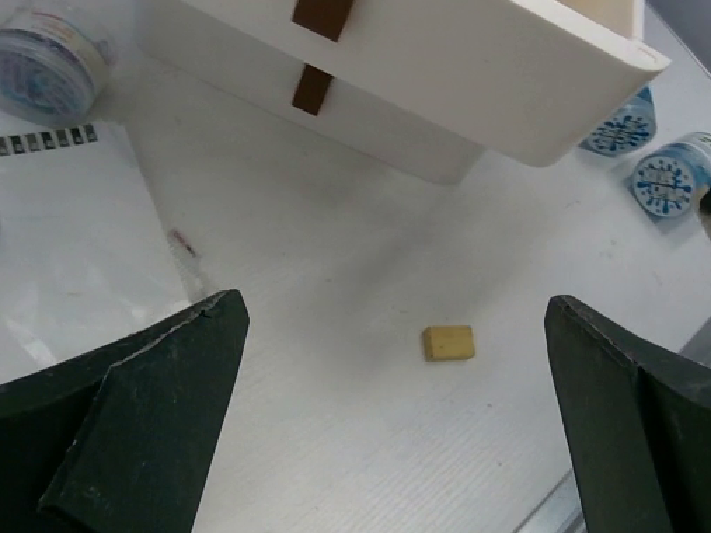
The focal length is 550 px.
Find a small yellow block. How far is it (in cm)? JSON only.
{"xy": [443, 342], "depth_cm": 37.1}
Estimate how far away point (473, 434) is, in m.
0.36
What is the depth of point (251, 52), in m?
0.38
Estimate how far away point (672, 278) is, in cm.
50.1
